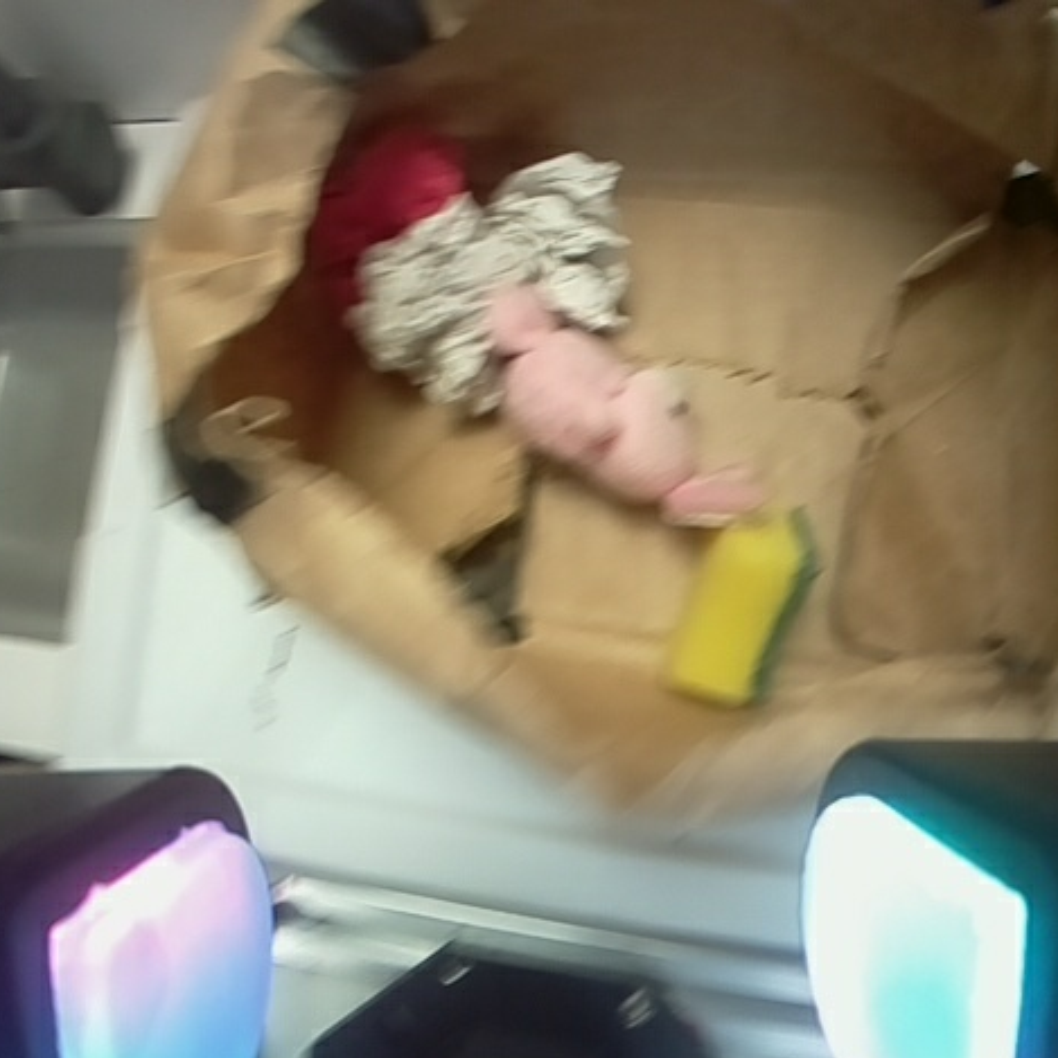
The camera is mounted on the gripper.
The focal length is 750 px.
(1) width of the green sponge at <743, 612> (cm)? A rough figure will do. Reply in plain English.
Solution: Side to side, the width of the green sponge at <743, 612> is about 3 centimetres.
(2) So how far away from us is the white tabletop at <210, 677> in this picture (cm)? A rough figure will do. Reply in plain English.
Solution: Measured from the camera, the white tabletop at <210, 677> is 27 centimetres away.
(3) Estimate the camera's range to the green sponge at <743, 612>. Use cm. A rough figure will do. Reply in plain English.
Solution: The estimated depth of the green sponge at <743, 612> from the camera is 21 centimetres.
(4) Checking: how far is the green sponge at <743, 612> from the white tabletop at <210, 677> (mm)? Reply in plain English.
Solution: The distance of the green sponge at <743, 612> from the white tabletop at <210, 677> is about 191 millimetres.
